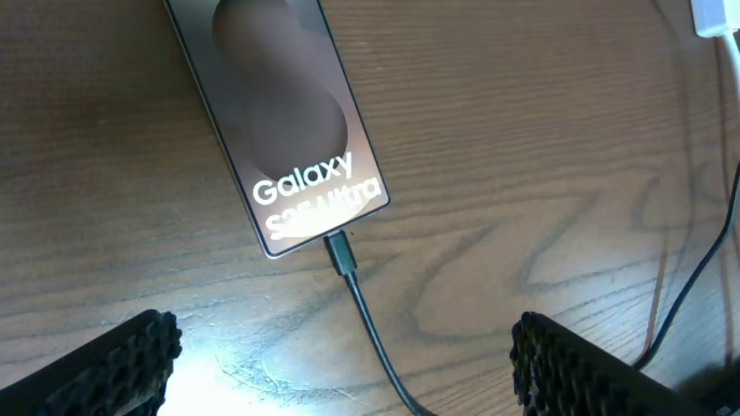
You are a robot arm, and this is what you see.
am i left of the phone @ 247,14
nope
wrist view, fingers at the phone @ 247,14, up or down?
The answer is up.
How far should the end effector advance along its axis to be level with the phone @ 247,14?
Around 6.0 in to go.
